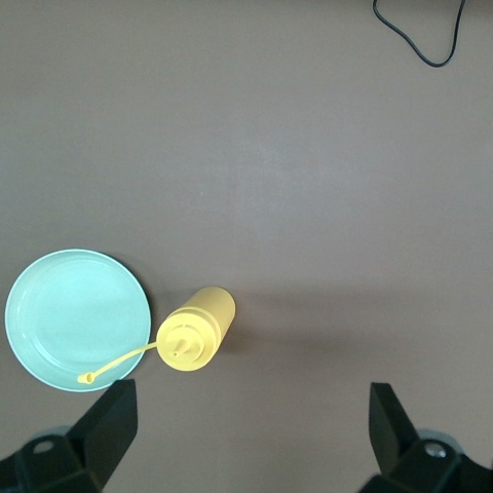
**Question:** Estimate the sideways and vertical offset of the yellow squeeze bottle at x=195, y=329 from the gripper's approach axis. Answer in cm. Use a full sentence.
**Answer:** In gripper coordinates, pointing the fingers straight at the yellow squeeze bottle at x=195, y=329 calls for a shift of 7.4 cm to the left and 4.8 cm down.

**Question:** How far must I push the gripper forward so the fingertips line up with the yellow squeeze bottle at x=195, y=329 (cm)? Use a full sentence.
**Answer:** Along where the gripper points, the separation between its tips and the yellow squeeze bottle at x=195, y=329 is 23.1 cm.

